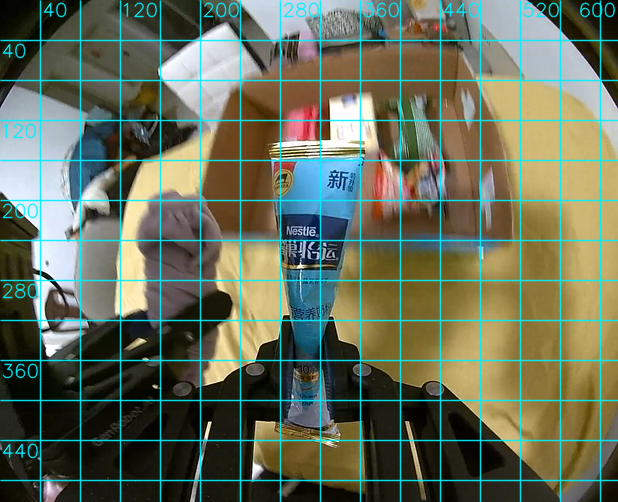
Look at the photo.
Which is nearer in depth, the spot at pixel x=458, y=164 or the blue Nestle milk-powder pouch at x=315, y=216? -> The blue Nestle milk-powder pouch at x=315, y=216
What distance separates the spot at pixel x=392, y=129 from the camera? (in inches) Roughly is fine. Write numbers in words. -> Eleven inches
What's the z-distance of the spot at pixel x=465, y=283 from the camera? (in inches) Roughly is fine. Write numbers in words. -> Nine inches
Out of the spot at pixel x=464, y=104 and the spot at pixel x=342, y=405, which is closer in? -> The spot at pixel x=342, y=405
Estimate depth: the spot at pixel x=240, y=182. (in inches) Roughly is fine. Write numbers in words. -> Twelve inches
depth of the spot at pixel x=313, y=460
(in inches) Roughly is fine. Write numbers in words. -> Eleven inches
